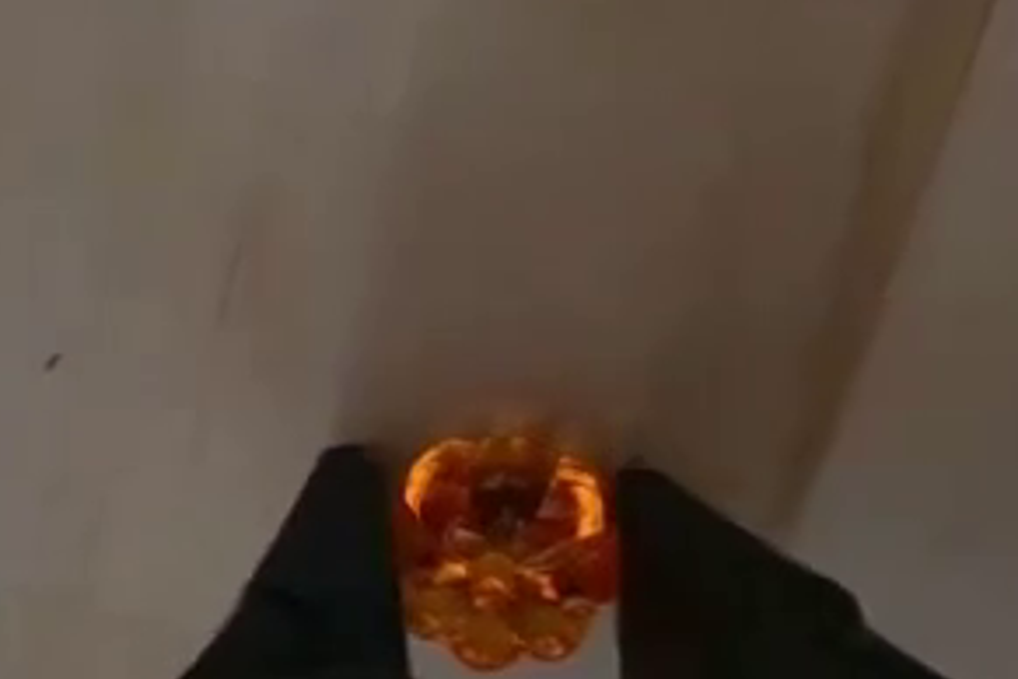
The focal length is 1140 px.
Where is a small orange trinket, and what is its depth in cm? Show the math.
Position in the image: (502, 551)
Opposite edges: (497, 431), (519, 664)
Size in the image = sqrt((519 - 497)^2 + (664 - 431)^2) = 234 px
True size ≈ 2.2 cm
Distance from the camera = focal length * true size / size in the image = 1140 * 2.2 / 234 = 10.7 cm
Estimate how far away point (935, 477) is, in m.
0.110
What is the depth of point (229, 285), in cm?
11.1
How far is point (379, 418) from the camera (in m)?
0.115
